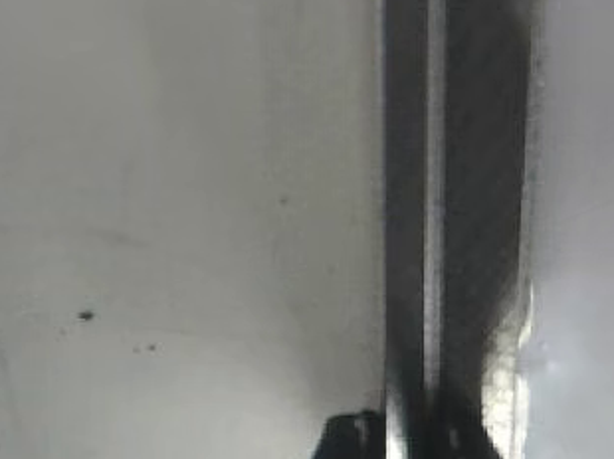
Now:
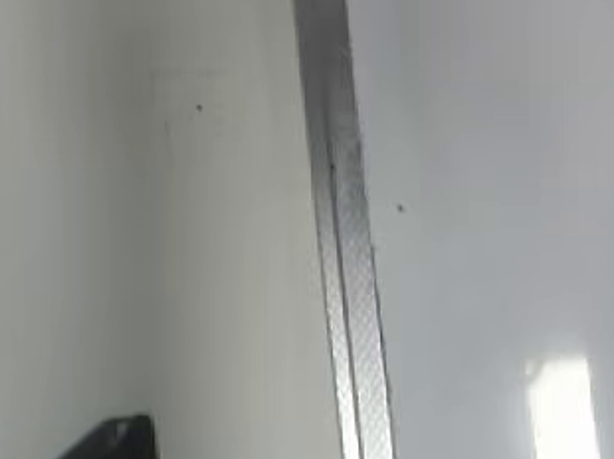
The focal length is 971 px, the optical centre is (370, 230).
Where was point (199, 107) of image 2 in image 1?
[136, 307]
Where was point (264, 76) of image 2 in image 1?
[330, 244]
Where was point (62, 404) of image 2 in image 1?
out of view
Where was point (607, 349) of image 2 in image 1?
out of view
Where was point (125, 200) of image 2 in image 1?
out of view
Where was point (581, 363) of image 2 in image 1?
out of view
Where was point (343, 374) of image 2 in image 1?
out of view
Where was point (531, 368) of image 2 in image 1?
out of view
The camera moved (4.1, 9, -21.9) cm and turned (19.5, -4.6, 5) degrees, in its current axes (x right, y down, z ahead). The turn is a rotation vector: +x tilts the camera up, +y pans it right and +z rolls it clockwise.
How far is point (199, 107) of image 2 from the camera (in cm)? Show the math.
In image 1: (136, 307)
Lens distortion: small
Without the rotation = (136, 307) rotated by (-19.5, 4.6, -5) degrees = (223, 678)
Shift in y = 678 - 107 = 571 px
Pixels from centre = 678 - 230 = 448 px
Depth = (focal length * move down - pixels from centre * move ahead) / shift = (971 * 9 - 448 * (-21.9)) / 571 = (8739 - (-9811.2)) / 571 = 18550.2 / 571 = 32.5 cm
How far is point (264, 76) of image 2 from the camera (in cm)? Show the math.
In image 1: (330, 244)
Lens distortion: small
Without the rotation = (330, 244) rotated by (-19.5, 4.6, -5) degrees = (425, 590)
Shift in y = 590 - 76 = 514 px
Pixels from centre = 590 - 230 = 360 px
Depth = (focal length * move down - pixels from centre * move ahead) / shift = (971 * 9 - 360 * (-21.9)) / 514 = (8739 - (-7884)) / 514 = 16623 / 514 = 32.3 cm
